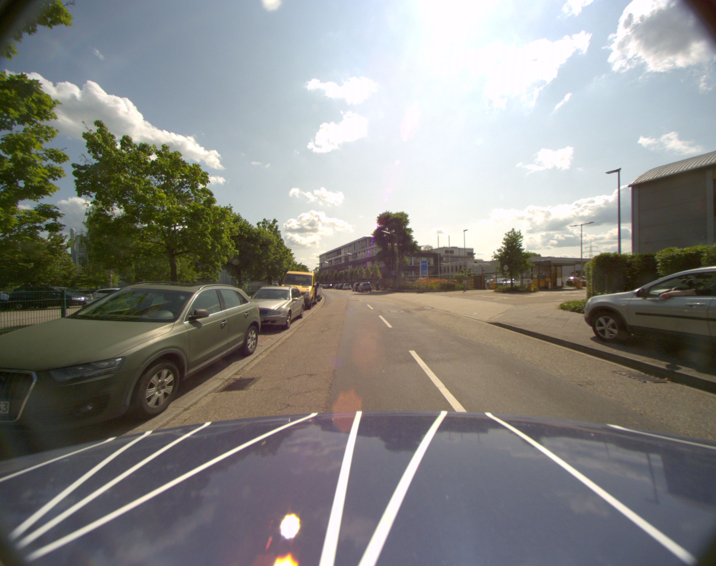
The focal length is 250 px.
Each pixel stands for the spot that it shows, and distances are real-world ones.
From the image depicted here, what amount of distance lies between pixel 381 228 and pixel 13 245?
37.3m

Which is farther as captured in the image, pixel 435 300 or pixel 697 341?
pixel 435 300

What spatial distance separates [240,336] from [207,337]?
1.12 m

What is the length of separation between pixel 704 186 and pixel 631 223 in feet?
10.1

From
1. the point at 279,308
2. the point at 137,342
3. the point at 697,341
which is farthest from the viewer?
the point at 279,308

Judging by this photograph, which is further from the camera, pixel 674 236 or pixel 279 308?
pixel 674 236

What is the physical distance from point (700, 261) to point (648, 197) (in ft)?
33.7

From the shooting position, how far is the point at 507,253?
28.1 meters

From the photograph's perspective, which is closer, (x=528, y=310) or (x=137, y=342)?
(x=137, y=342)

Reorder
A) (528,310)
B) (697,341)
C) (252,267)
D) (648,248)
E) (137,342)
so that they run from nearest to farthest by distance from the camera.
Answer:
(137,342) < (697,341) < (528,310) < (648,248) < (252,267)

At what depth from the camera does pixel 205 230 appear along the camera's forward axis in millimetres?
12446

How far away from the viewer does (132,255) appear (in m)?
12.0

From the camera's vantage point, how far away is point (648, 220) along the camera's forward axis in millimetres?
15339

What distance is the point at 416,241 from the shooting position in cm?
4150

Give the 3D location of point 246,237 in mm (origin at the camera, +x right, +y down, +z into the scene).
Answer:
(-9818, -4165, 21864)

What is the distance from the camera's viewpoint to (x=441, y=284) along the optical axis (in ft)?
109

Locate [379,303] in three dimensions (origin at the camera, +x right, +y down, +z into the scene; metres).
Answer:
(1.58, 1.34, 19.60)

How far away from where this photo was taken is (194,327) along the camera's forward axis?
369cm

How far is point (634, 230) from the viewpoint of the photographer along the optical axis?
1586 centimetres

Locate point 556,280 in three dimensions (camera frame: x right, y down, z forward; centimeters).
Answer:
(2432, -69, 3104)

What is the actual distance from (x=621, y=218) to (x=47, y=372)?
948 inches

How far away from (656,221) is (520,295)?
993 cm

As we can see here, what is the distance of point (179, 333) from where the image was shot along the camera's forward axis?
3.59m
